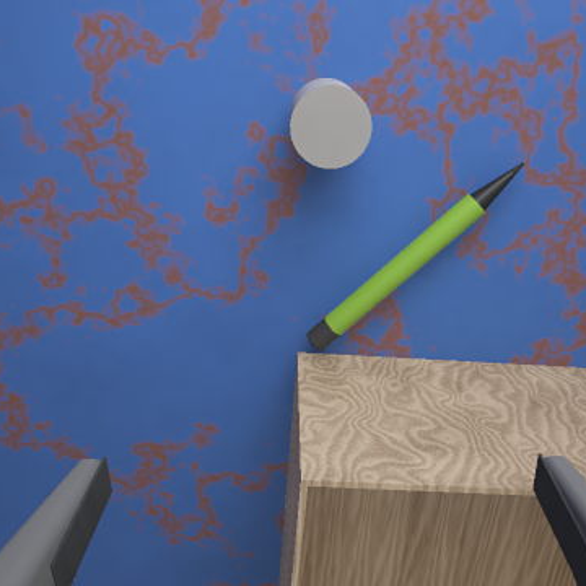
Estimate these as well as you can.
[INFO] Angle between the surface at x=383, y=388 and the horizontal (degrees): 90 degrees
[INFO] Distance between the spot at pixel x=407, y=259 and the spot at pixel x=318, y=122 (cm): 9.5 cm
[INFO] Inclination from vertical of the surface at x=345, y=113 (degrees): 90 degrees
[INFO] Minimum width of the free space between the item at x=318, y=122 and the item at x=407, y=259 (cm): 6.2 cm
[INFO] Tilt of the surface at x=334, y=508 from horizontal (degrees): 0 degrees
